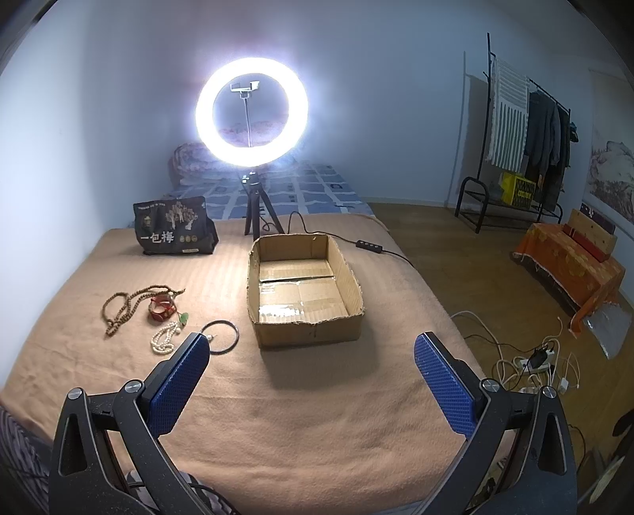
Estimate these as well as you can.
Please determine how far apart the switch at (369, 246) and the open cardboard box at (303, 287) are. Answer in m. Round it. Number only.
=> 0.23
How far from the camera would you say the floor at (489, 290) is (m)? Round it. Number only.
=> 0.98
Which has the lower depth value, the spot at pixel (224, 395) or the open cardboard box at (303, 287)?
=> spot at pixel (224, 395)
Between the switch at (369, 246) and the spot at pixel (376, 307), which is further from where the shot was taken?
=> switch at (369, 246)
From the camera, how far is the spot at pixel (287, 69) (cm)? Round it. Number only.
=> 39
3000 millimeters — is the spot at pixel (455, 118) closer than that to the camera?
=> yes
